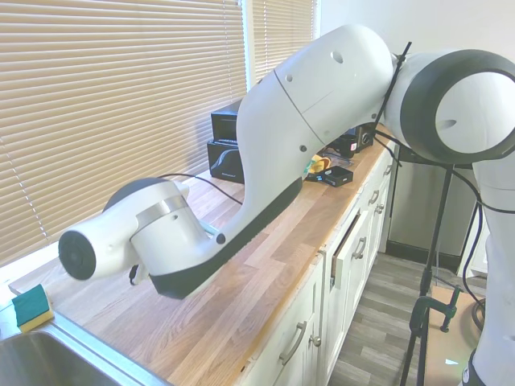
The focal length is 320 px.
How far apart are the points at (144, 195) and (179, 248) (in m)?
0.09
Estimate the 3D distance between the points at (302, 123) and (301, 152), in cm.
3.4
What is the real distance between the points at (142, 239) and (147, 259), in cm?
2.8
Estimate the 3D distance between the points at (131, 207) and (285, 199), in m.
0.21
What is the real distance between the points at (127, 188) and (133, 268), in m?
0.20
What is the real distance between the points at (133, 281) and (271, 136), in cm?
42.0
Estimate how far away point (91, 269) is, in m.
0.41
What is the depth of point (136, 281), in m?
0.60
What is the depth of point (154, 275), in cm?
43.0
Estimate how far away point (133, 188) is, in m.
0.43
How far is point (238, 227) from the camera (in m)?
0.39
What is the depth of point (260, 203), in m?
0.37
